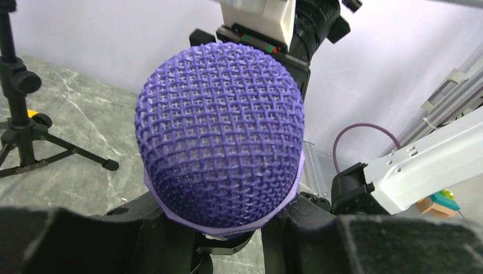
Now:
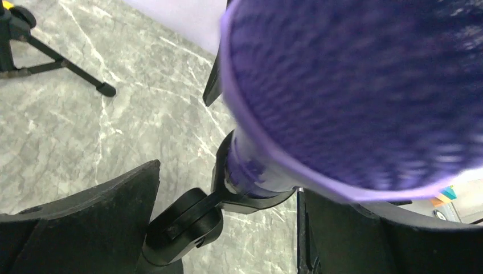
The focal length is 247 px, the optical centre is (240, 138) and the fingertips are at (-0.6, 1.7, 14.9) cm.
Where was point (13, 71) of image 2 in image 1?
[34, 164]
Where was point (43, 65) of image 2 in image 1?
[58, 155]
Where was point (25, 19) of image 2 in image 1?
[44, 122]
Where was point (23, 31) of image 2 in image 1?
[43, 132]
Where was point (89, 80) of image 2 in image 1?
[96, 160]
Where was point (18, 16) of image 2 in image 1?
[39, 121]
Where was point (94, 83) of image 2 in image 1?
[100, 161]
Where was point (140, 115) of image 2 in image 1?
[141, 182]
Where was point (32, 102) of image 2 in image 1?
[49, 187]
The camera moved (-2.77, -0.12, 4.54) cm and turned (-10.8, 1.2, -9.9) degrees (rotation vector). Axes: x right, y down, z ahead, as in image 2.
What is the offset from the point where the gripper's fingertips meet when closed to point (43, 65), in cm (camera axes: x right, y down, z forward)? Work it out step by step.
Same point in image 1: (58, 155)
Lens distortion: small
With the camera's turn undone = (58, 155) rotated by (10.8, -1.2, 9.9) degrees = (51, 75)
Parallax in y = 75 - 65 = 10 px
Pixels from centre = 75 - 138 = -63 px
Depth = (focal length * move down - pixels from centre * move ahead) / parallax = (247 * (-0.12) - (-63) * 4.54) / 10 = (-29.64 - (-286.02)) / 10 = 256.38 / 10 = 25.6 cm
Right of the camera ~ -20.8 cm
Down from the camera ~ -7.6 cm
Offset = (right, down, depth) - fingertips = (-20.8, -7.6, 25.6) - (-0.6, 1.7, 14.9) = (-20.2, -9.3, 10.7) cm
Would the fingertips close on that exact spot? no
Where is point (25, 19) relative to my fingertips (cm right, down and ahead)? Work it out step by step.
Same point in image 1: (44, 122)
Lens distortion: small
With the camera's turn undone = (44, 122) rotated by (10.8, -1.2, 9.9) degrees = (37, 37)
Parallax in y = 37 - 19 = 18 px
Pixels from centre = 37 - 138 = -101 px
Depth = (focal length * move down - pixels from centre * move ahead) / parallax = (247 * (-0.12) - (-101) * 4.54) / 18 = (-29.64 - (-458.54)) / 18 = 428.9 / 18 = 23.8 cm
Right of the camera ~ -21.0 cm
Down from the camera ~ -11.6 cm
Offset = (right, down, depth) - fingertips = (-21.0, -11.6, 23.8) - (-0.6, 1.7, 14.9) = (-20.4, -13.3, 8.9) cm
Would the fingertips close on that exact spot? no
